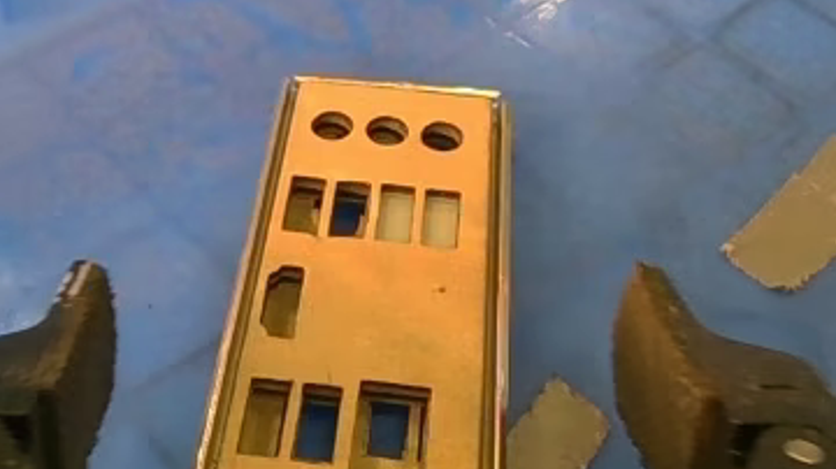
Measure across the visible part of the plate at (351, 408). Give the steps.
True span ~ 4.9 cm
Endpoints: (210, 403), (504, 414)
Span in the image = sqrt((504 - 210)**2 + (414 - 403)**2) = 294 px
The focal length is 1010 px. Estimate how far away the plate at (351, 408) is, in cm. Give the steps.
Depth = focal length * true span / span in the image = 1010 * 4.9 / 294 = 16.8 cm
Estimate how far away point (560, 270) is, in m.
0.20
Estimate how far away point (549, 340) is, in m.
0.19
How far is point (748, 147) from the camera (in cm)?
21.8
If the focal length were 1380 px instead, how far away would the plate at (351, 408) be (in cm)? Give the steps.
Depth = focal length * true span / span in the image = 1380 * 4.9 / 294 = 23.0 cm
